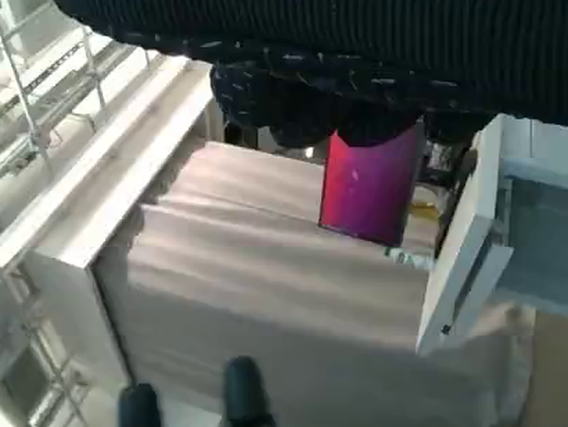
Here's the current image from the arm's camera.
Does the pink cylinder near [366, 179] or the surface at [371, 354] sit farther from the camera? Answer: surface at [371, 354]
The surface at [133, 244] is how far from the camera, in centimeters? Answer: 349.3
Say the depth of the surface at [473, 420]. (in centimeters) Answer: 312.2
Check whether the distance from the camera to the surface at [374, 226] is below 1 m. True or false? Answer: False.
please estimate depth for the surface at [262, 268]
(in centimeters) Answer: 331.6
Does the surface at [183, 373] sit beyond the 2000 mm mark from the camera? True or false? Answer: True.
